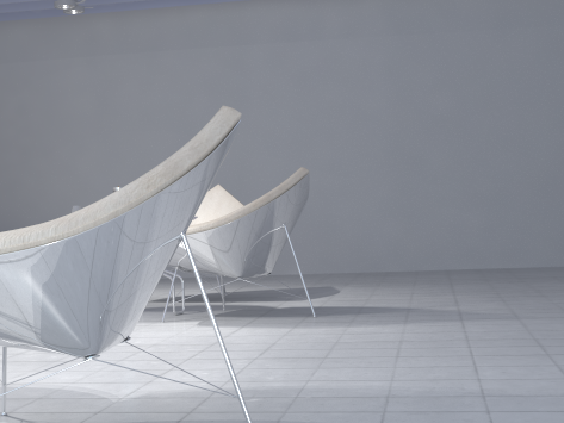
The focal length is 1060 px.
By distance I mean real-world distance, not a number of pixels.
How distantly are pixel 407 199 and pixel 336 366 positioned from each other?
612 cm

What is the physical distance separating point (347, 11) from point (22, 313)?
7.84 m

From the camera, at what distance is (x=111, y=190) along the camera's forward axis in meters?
9.93

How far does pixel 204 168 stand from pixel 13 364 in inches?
73.7

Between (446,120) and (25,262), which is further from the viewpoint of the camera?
(446,120)

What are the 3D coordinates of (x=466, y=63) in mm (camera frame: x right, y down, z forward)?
(1628, -1310, 9484)

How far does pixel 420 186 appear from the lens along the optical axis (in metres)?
9.54

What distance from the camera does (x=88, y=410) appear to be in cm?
282

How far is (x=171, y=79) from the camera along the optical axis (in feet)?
32.3

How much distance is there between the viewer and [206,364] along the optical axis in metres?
3.69

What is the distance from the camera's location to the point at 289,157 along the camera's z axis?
31.8 feet

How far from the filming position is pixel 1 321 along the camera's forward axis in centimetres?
215

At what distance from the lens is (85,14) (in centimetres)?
997

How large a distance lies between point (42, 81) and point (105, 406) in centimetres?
760

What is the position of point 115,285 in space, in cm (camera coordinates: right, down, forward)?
(-35, 16, 220)

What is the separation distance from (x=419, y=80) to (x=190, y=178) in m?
7.50

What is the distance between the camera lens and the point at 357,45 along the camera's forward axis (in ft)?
31.6

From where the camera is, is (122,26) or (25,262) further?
(122,26)

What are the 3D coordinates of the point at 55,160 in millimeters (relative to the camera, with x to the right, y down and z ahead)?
(-2172, -491, 10005)

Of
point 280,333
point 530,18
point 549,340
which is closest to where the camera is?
point 549,340

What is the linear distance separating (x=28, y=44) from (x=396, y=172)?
3.73 m

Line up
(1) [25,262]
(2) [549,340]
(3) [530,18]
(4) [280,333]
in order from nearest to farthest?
(1) [25,262], (2) [549,340], (4) [280,333], (3) [530,18]
